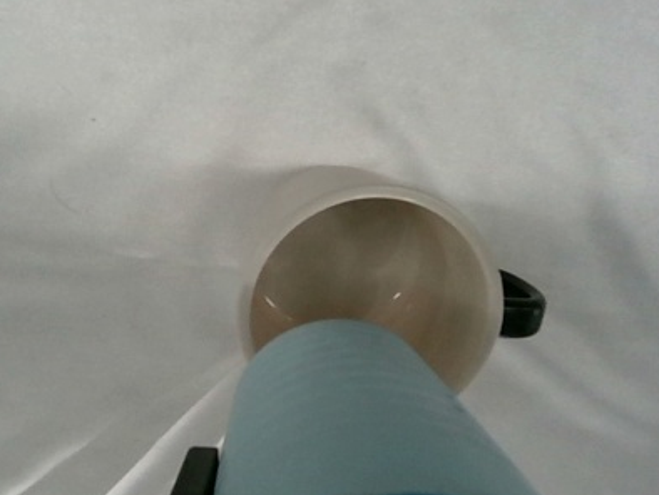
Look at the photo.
### Tell me the distance from the viewpoint to pixel (109, 368). (Unit: mm) Tell me briefly.
Approximately 306 mm.

### What distance separates the mug @ (375, 273) from pixel (92, 203), in mm? Tell me briefly.
About 133 mm, straight-line.

### Is the gap between the camera and the mug @ (375, 273) smaller than 710 mm? True or false?
True

### How far is pixel (61, 442) from me, looking through this camera, in mm? Tell me briefly.
Depth: 312 mm.

### Please tell me the depth of pixel (658, 121) as seen from the camera. (Unit: mm) Tell me briefly.
It's roughly 315 mm from the lens.

### How long would a straight line from pixel (613, 189) to pixel (61, 442) be, in mm? Tell me briefly.
About 296 mm apart.

